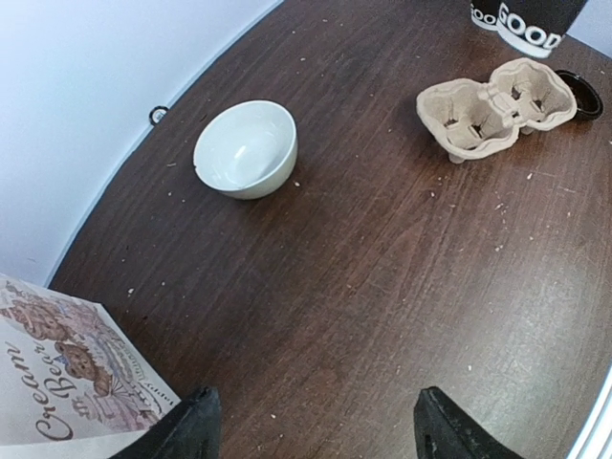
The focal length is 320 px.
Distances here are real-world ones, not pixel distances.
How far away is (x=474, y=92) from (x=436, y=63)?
0.346ft

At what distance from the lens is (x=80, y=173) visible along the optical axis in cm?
41.7

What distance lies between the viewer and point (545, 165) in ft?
1.017

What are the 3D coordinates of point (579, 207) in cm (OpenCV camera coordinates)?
(30.5, -3.6, 28.5)

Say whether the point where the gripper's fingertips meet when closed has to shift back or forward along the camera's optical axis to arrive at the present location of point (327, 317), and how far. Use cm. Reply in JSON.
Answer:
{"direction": "forward", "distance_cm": 21.5}

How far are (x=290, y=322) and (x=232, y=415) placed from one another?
0.385ft

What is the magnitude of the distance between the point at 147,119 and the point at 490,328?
58.1 centimetres

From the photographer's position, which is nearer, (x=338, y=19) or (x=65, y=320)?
(x=65, y=320)

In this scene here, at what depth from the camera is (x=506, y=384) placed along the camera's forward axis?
0.815ft

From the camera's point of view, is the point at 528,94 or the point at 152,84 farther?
the point at 152,84

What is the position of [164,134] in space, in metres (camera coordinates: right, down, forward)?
(-0.233, -0.163, 0.447)

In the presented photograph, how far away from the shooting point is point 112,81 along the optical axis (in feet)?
1.274

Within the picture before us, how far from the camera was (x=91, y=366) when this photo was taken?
0.225 metres

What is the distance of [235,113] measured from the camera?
34.6 cm

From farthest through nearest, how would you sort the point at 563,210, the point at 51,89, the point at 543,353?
the point at 51,89
the point at 563,210
the point at 543,353

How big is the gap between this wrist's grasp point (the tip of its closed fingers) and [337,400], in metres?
0.211

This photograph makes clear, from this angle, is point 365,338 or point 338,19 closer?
point 365,338

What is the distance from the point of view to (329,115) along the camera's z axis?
15.39 inches

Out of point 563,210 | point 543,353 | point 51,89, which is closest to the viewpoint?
point 543,353

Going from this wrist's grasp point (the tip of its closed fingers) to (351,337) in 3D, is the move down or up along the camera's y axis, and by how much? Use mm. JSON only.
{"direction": "down", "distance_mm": 41}

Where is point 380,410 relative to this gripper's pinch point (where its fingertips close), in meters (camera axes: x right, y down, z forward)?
(0.060, 0.107, 0.174)

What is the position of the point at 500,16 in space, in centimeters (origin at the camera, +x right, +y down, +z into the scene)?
(17.1, -20.5, 21.4)

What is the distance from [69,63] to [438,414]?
536 mm

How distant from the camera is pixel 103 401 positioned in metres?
0.201

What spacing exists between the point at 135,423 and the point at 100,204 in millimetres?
358

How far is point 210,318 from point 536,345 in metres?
0.341

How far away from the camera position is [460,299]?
0.286 m
